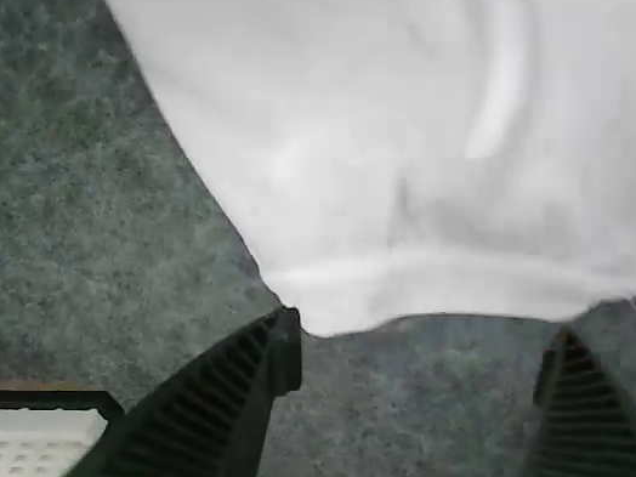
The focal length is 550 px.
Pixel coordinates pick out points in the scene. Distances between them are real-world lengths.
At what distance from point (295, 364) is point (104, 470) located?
0.163 ft

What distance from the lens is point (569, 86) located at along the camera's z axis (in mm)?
190

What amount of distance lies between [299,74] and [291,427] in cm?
16.0

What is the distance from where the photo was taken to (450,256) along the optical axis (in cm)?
21.7

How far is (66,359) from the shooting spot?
24.6 centimetres

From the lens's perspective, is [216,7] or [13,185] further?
[13,185]

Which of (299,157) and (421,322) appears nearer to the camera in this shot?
(299,157)

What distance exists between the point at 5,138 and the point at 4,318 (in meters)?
0.08

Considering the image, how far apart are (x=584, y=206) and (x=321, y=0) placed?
0.12 m

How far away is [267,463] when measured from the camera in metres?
0.27

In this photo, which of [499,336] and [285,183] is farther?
[499,336]

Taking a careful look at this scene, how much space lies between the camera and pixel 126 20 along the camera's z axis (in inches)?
7.31

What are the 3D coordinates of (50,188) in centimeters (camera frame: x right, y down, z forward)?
(-10.1, -1.9, 21.1)

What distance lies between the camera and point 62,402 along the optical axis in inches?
9.91

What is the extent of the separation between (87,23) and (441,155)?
13.0 cm

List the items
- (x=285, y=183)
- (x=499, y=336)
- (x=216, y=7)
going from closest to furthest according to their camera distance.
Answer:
1. (x=216, y=7)
2. (x=285, y=183)
3. (x=499, y=336)

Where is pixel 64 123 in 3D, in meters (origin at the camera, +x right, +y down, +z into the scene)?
(-0.090, -0.041, 0.201)

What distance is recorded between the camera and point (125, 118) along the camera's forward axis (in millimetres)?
199

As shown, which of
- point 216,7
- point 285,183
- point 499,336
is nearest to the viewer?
point 216,7

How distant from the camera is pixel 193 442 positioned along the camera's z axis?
88mm

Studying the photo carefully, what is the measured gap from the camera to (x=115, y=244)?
0.722 feet

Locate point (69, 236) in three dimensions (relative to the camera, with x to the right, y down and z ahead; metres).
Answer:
(-0.097, -0.001, 0.219)

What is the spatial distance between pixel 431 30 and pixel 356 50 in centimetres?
2.6
